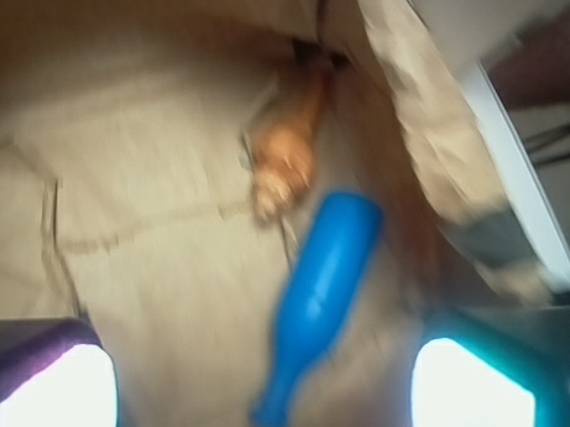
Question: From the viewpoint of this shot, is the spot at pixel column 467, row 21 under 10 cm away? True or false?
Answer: false

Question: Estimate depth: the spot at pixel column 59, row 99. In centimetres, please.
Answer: Close to 19.6 cm.

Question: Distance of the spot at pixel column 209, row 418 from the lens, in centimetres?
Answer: It's 18.5 cm away.

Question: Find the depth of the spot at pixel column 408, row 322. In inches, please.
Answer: It's 8.4 in away.

